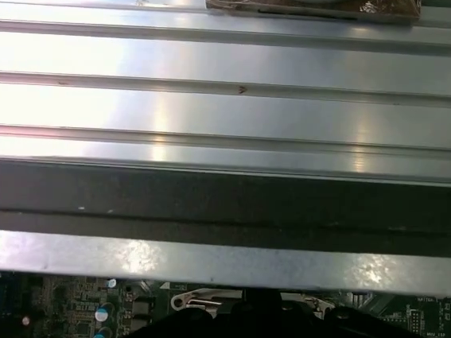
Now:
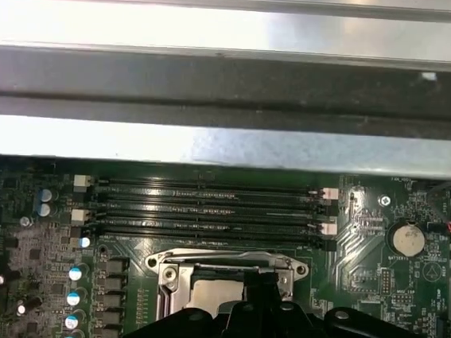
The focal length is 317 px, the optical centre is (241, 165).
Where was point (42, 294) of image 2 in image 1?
[66, 334]
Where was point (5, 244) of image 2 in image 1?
[30, 282]
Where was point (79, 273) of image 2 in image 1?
[105, 315]
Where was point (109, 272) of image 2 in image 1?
[135, 312]
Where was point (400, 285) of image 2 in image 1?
[430, 327]
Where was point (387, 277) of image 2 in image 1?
[417, 319]
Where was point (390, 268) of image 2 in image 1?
[419, 310]
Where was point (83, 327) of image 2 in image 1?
out of view
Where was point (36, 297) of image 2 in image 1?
out of view
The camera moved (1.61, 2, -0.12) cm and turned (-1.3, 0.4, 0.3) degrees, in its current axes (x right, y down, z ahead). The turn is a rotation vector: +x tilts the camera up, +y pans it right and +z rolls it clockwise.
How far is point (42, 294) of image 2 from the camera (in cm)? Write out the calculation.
Match in image 1: (66, 334)
Lens distortion: small
Corrected for the turn = (66, 334) rotated by (1.3, -0.4, -0.3) degrees = (66, 326)
Parallax in y = 326 − 294 = 32 px
Pixels from centre = 326 − 165 = 161 px
Depth = (focal length × move down − pixels from centre × move ahead) / parallax = (317 × 2 − 161 × (-0.12)) / 32 = (634 − (-19.32)) / 32 = 653.32 / 32 = 20.4 cm
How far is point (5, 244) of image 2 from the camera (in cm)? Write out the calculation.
Match in image 1: (30, 282)
Lens distortion: small
Corrected for the turn = (30, 282) rotated by (1.3, -0.4, -0.3) degrees = (29, 276)
Parallax in y = 276 − 244 = 32 px
Pixels from centre = 276 − 165 = 111 px
Depth = (focal length × move down − pixels from centre × move ahead) / parallax = (317 × 2 − 111 × (-0.12)) / 32 = (634 − (-13.32)) / 32 = 647.32 / 32 = 20.2 cm
